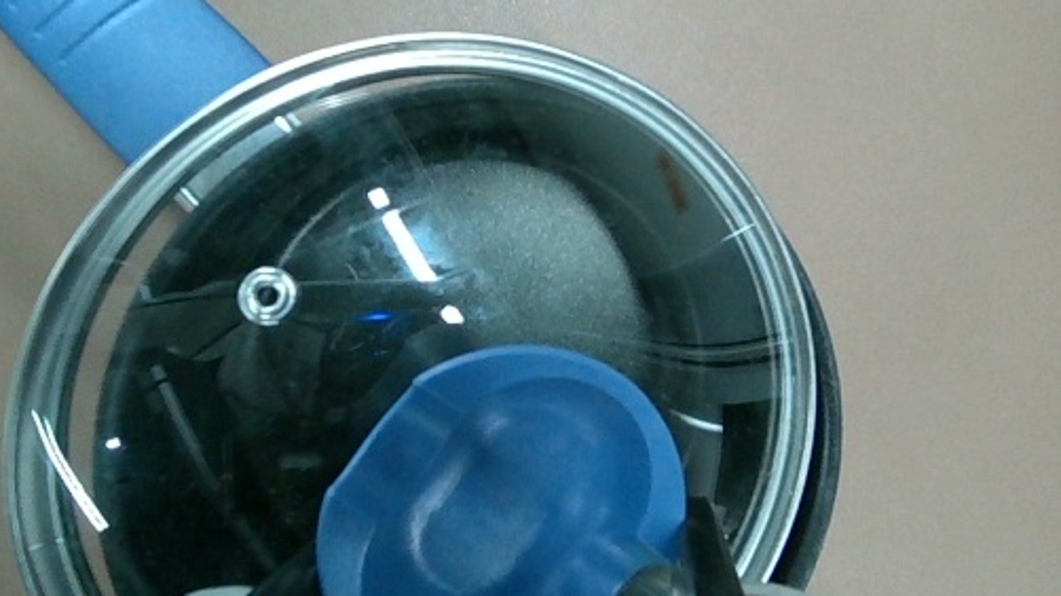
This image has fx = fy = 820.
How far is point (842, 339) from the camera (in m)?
0.288
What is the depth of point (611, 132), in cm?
20.3
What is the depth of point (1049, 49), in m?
0.299
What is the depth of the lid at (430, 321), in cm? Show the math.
Real span: about 17.9 cm
Endpoints: (23, 360), (799, 286)
Span in pixels = sqrt((799 - 23)^2 + (360 - 286)^2) = 780 px
Distance = focal length * real span / span in pixels = 820 * 17.9 / 780 = 18.8 cm
